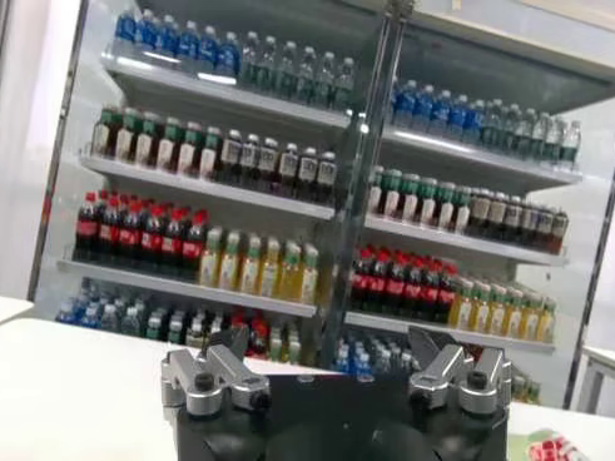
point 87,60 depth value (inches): 50.9
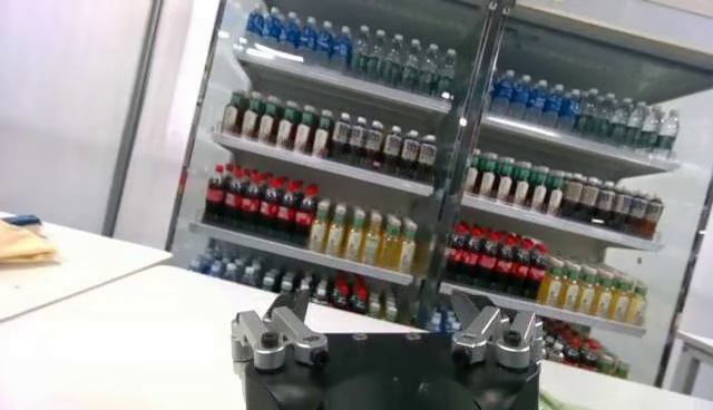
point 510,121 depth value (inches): 57.8
